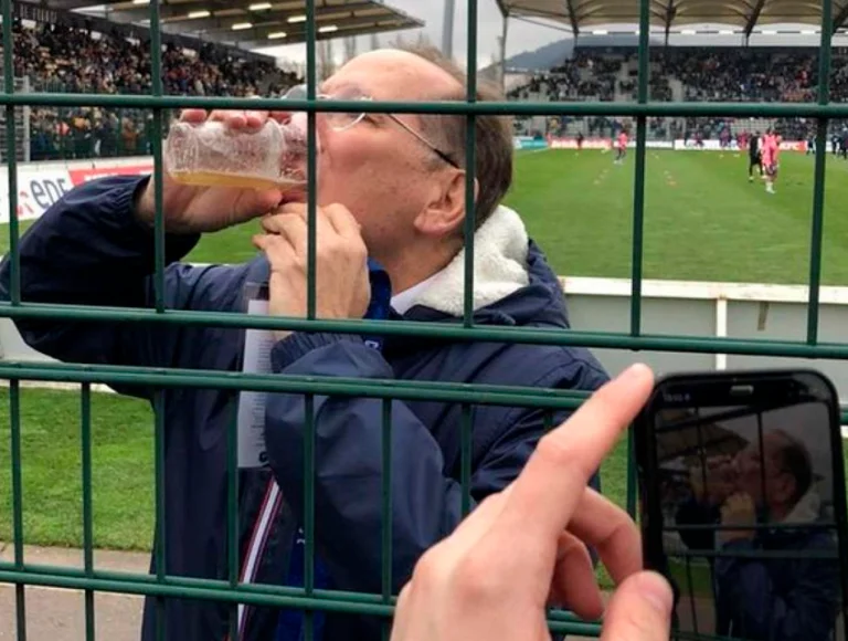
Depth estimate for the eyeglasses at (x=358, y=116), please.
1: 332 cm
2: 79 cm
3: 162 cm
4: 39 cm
3
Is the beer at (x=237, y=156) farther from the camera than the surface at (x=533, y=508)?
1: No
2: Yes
2
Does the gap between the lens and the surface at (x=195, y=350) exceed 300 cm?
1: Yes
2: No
2
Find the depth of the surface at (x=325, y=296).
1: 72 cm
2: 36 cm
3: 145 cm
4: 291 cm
3
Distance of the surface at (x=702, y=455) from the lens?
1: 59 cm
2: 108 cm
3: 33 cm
2
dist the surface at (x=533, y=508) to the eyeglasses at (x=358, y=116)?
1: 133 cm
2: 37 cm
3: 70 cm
3
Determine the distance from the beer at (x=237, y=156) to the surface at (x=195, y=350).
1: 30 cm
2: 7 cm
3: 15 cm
1
